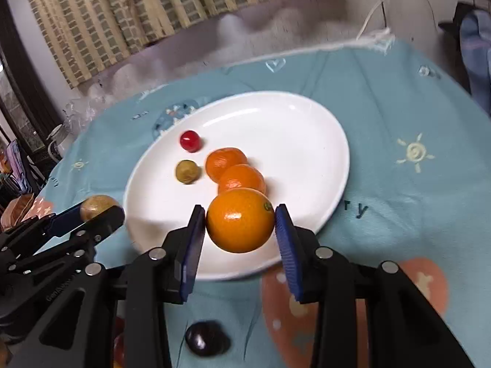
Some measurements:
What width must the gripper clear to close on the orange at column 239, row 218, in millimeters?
35 millimeters
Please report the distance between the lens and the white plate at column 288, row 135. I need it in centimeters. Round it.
26 centimeters
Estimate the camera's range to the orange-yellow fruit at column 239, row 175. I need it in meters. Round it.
0.19 meters
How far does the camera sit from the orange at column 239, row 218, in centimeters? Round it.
11 centimeters
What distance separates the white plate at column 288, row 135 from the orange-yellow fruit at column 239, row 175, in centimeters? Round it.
10 centimeters
